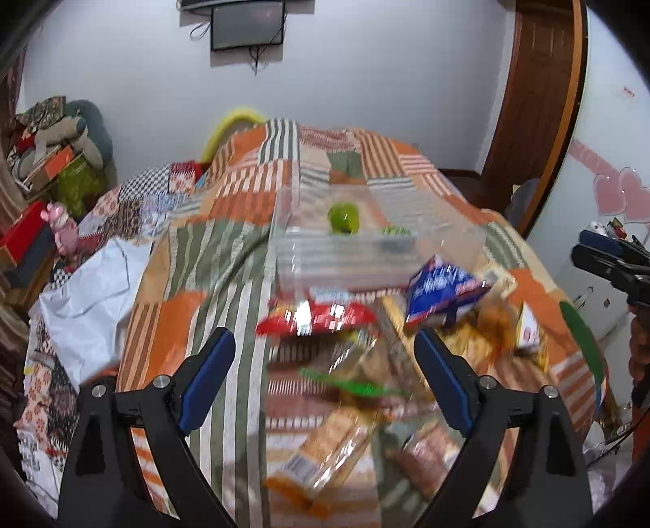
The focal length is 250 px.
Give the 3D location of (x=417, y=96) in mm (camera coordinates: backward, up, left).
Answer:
(-1435, 1209, -669)

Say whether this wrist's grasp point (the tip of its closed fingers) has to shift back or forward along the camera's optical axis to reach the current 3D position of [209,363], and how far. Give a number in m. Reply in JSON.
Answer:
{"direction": "back", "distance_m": 0.051}

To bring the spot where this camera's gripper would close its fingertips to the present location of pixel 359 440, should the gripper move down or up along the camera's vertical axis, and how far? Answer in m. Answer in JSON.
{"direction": "down", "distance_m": 0.095}

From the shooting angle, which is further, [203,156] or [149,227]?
[203,156]

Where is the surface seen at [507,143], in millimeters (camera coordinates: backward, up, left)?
(-1585, 1046, -1600)

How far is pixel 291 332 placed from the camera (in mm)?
182

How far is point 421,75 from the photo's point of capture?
1311 mm

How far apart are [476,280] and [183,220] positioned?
0.416m

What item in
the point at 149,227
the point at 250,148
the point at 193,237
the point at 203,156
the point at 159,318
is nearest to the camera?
the point at 159,318

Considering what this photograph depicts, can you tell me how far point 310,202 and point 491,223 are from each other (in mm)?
353

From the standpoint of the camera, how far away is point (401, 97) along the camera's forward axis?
56.02 inches

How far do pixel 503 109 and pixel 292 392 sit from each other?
252.7 centimetres

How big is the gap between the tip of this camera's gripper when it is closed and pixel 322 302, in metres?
0.067

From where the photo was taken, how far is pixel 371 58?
1.172m

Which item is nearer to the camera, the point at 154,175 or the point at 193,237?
the point at 193,237

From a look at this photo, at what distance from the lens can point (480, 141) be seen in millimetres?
1843

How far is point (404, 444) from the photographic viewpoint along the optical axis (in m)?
0.147

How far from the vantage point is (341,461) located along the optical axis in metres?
0.137

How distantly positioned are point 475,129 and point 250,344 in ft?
8.001

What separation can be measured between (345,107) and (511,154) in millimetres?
1507

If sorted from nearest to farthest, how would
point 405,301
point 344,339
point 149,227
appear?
point 344,339 → point 405,301 → point 149,227

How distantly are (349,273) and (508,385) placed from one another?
220 mm

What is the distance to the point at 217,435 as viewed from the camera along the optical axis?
167 millimetres

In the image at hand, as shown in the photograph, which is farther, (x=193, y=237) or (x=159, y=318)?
(x=193, y=237)

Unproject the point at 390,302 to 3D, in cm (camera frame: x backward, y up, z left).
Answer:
(-24.2, -4.0, -6.5)

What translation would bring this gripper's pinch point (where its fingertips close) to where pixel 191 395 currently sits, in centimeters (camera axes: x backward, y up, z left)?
(6.8, -0.8, 4.2)

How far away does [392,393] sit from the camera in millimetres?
167
